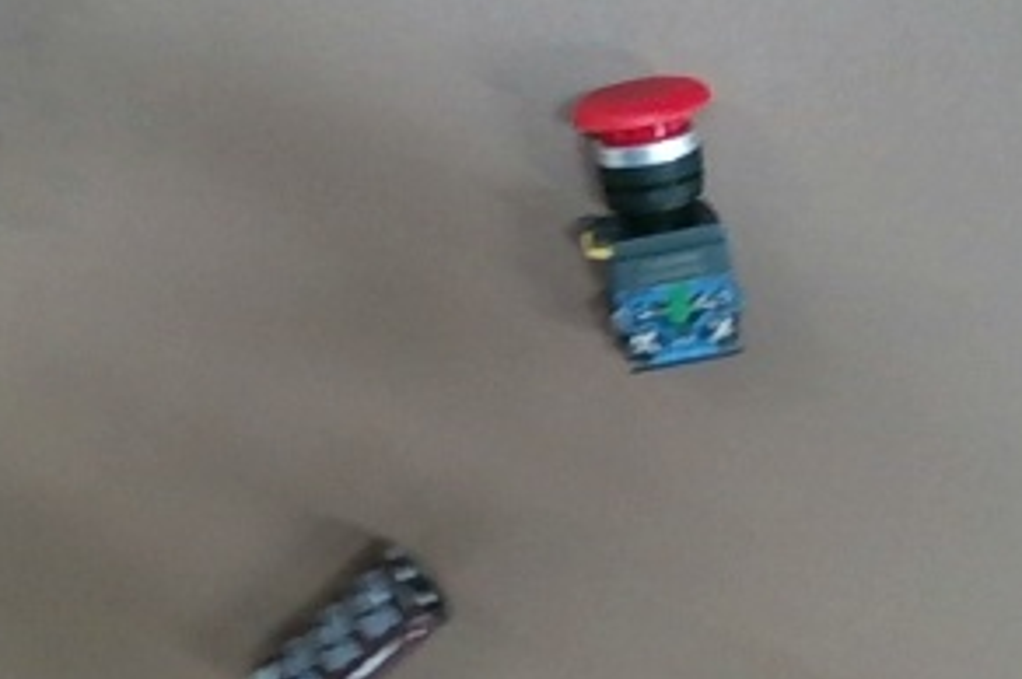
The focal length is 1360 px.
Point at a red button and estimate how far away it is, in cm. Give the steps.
Location: (642, 110)
Endpoints: (576, 120), (707, 101)
Apparent span = √((707 − 576)² + (120 − 101)²) = 132 px
Real span ≈ 3.5 cm
Depth = focal length × real span ÷ apparent span = 1360 × 3.5 ÷ 132 = 36.1 cm
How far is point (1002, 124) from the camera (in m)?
0.392
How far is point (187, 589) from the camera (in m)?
0.439
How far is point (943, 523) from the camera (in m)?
0.423
